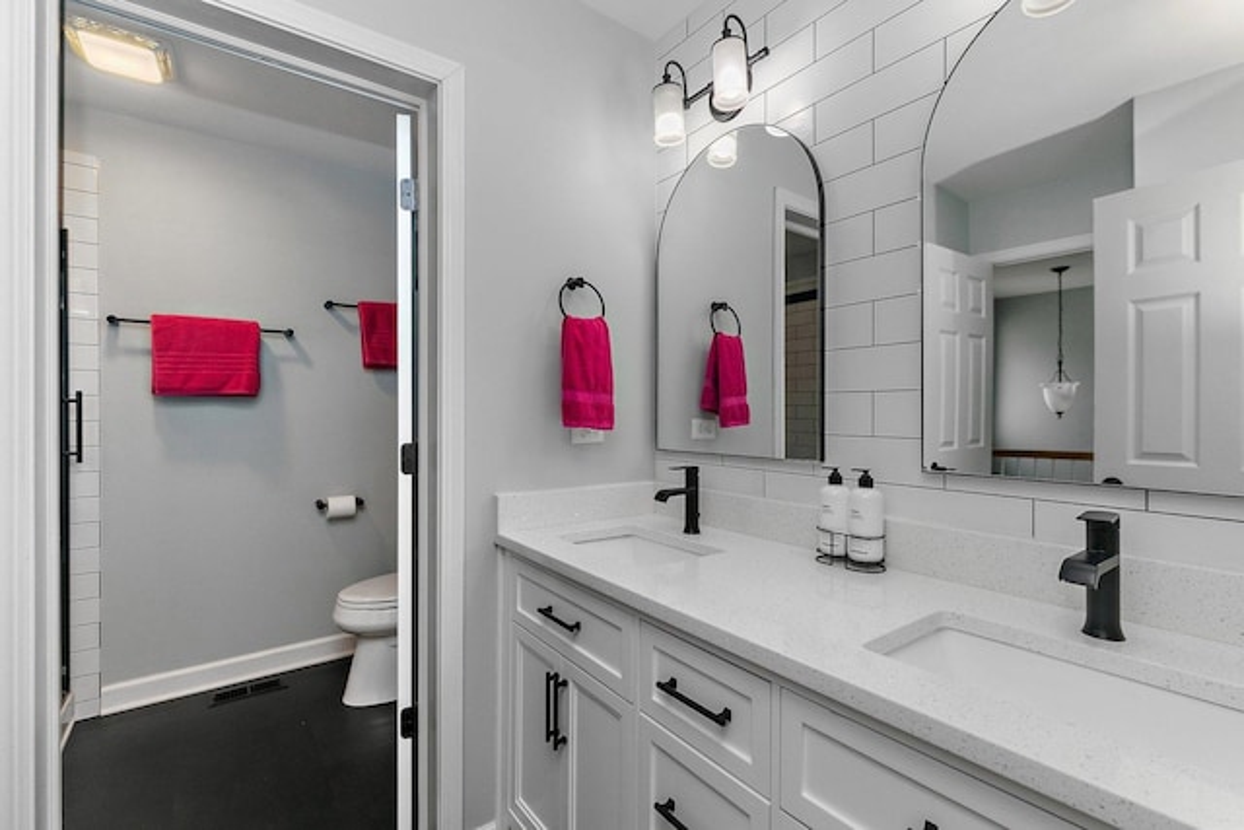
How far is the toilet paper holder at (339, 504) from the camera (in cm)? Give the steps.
Opposite edges: (316, 508), (365, 503)
True size ≈ 23.2 cm
Size in the image = √((365 - 316)² + (508 - 503)²) = 49 px
Focal length ≈ 580 px
Depth = focal length × true size / size in the image = 580 × 23.2 / 49 = 274.6 cm
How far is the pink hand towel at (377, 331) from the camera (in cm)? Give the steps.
Opposite edges: (376, 301), (376, 371)
True size ≈ 34.4 cm
Size in the image = 371 - 301 = 70 px
Depth = focal length × true size / size in the image = 580 × 34.4 / 70 = 285.0 cm
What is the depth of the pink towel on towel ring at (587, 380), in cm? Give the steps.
Opposite edges: (587, 317), (587, 430)
True size ≈ 32.6 cm
Size in the image = 430 - 317 = 113 px
Depth = focal length × true size / size in the image = 580 × 32.6 / 113 = 167.3 cm
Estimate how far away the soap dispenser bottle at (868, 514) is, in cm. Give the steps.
Opposite edges: (866, 470), (866, 569)
True size ≈ 21.7 cm
Size in the image = 569 - 470 = 99 px
Depth = focal length × true size / size in the image = 580 × 21.7 / 99 = 127.1 cm
